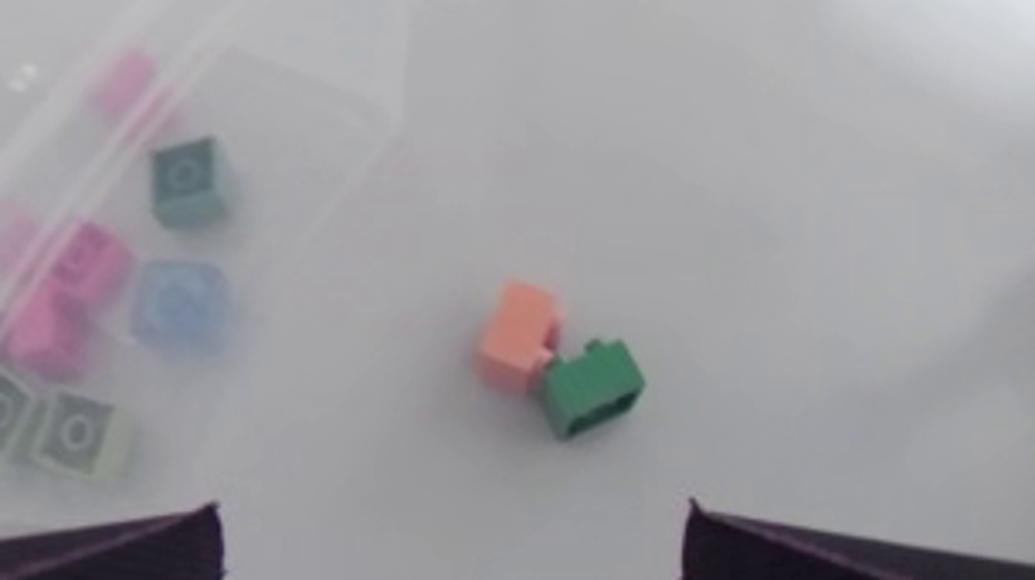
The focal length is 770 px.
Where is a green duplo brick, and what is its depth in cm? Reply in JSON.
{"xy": [592, 384], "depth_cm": 26.3}
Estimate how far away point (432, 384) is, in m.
0.297
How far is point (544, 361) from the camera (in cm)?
27.2
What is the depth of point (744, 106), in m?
0.340
